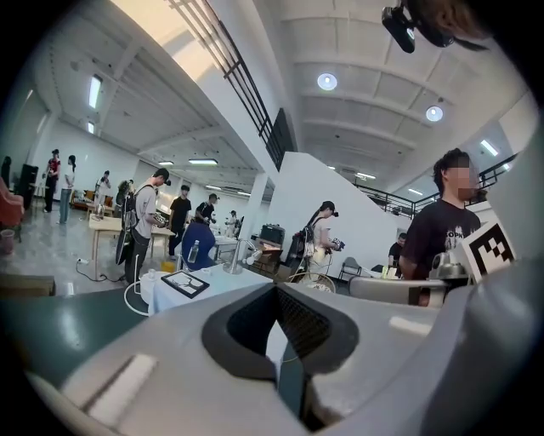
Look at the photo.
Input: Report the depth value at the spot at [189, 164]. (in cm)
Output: Around 422.0 cm.
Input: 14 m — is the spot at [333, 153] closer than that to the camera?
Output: Yes
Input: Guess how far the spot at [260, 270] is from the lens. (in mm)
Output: It's roughly 2588 mm from the lens.
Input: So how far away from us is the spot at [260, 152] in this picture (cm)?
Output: Maybe 262.0 cm.
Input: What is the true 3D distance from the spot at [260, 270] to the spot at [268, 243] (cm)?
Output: approx 61.1 cm
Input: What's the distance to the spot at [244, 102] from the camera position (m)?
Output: Maybe 1.879 m.
